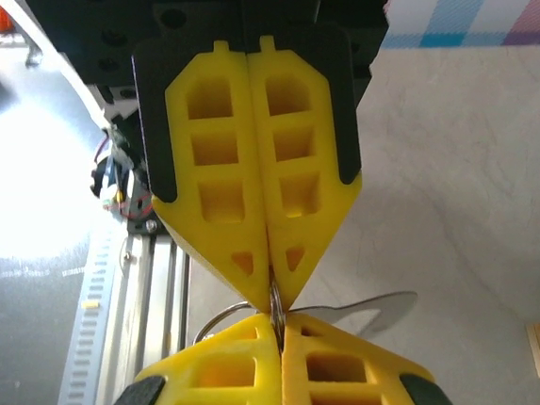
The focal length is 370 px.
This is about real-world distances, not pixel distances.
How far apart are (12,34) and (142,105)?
82.6 centimetres

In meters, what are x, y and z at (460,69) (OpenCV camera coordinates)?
(0.345, -0.242, 0.658)

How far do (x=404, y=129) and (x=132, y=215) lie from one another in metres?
0.437

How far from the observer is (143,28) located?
98 mm

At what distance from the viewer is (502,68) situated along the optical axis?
66.0cm

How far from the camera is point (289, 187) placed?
89 mm

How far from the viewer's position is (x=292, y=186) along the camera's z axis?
9.0 centimetres

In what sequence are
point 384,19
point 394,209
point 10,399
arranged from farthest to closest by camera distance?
point 394,209
point 10,399
point 384,19

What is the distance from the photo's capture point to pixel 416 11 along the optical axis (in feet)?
2.227

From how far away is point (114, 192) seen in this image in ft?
1.762

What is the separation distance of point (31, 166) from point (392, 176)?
547 millimetres

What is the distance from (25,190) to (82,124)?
13.4cm

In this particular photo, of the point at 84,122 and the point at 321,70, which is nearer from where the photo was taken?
the point at 321,70

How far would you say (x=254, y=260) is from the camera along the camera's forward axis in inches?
3.44

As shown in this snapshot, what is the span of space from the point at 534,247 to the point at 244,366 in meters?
0.564

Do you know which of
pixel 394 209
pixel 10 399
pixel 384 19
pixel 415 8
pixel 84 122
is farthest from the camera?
pixel 415 8

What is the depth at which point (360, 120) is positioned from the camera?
0.603 metres

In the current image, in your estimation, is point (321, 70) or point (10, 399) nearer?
point (321, 70)

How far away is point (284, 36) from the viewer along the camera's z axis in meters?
0.087

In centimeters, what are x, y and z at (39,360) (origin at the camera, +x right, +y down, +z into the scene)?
(-27.0, 18.5, 43.5)

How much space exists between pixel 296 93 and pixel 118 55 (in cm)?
5.5

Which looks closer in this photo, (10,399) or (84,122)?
(10,399)

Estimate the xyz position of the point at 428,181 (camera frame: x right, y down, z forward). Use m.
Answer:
(0.236, -0.032, 0.548)
